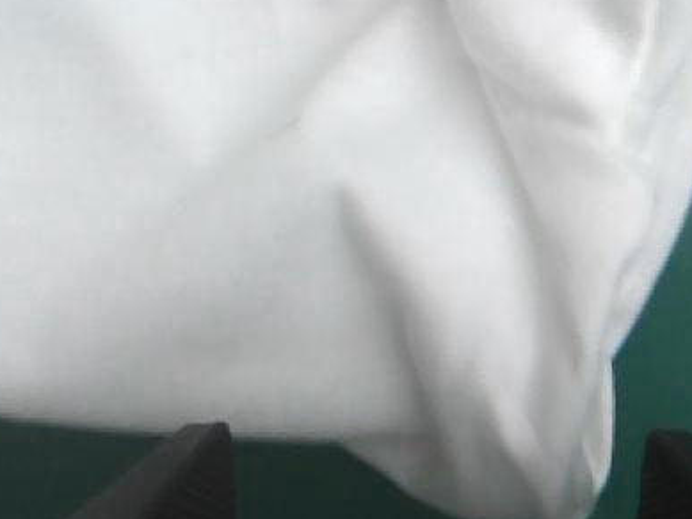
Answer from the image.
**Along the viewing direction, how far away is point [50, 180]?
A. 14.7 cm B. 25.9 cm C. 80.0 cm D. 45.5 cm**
A

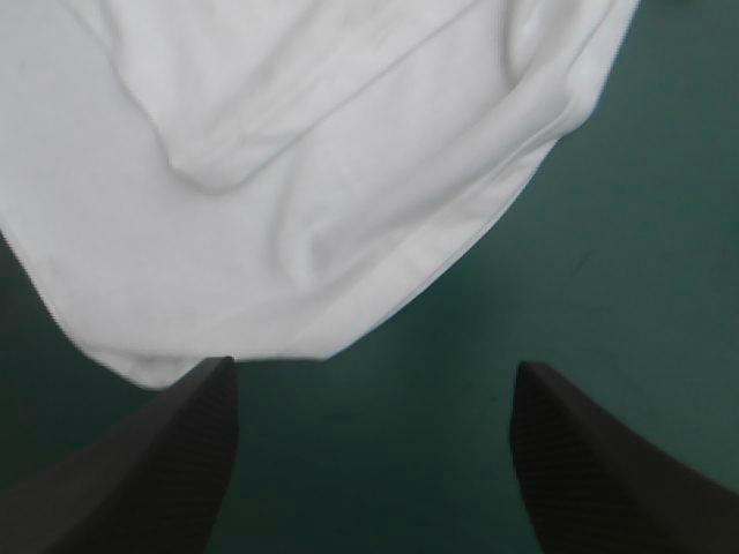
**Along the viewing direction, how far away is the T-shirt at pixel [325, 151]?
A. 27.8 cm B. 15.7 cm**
A

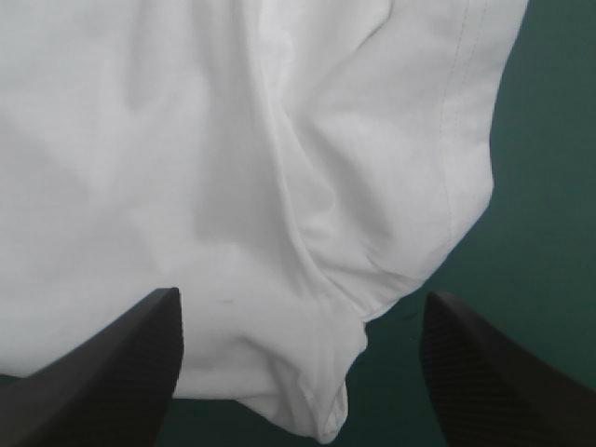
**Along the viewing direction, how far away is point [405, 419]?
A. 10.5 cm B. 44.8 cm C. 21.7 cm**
C

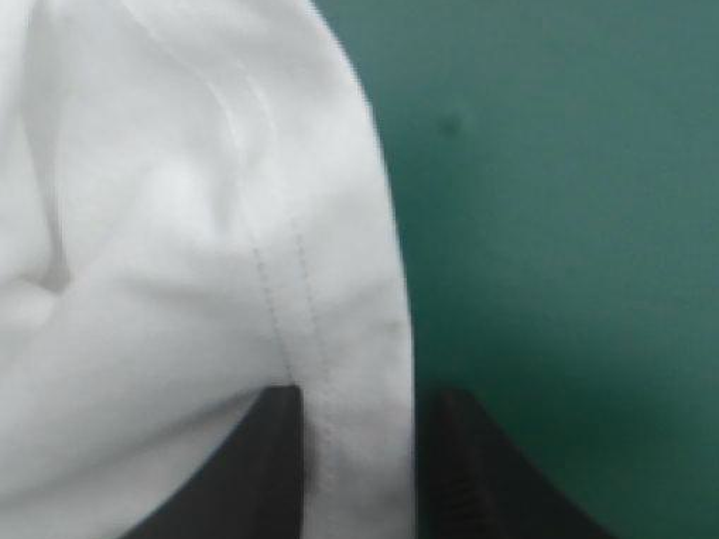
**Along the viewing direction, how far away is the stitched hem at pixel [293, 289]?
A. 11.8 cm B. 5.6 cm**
A

